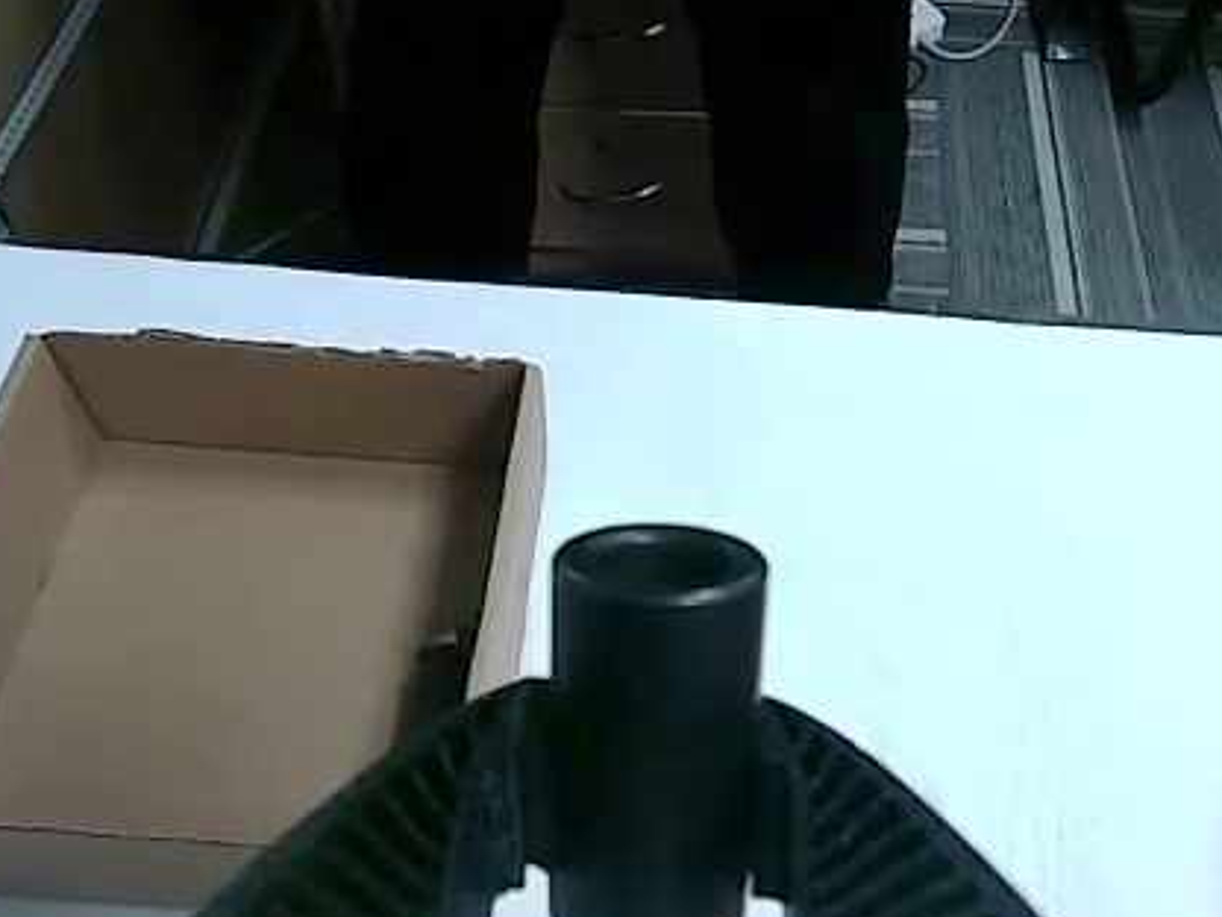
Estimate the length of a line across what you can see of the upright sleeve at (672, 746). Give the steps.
Real size: about 2.2 cm
Endpoints: (550, 736), (761, 754)
Apparent size = sqrt((761 - 550)^2 + (754 - 736)^2) = 212 px
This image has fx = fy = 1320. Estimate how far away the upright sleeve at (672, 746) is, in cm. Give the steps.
Depth = focal length * real size / apparent size = 1320 * 2.2 / 212 = 13.7 cm
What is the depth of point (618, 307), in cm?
46.2
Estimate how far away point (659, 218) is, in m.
1.269
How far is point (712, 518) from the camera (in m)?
0.413
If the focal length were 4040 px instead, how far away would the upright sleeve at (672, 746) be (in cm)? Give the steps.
Depth = focal length * real size / apparent size = 4040 * 2.2 / 212 = 41.9 cm
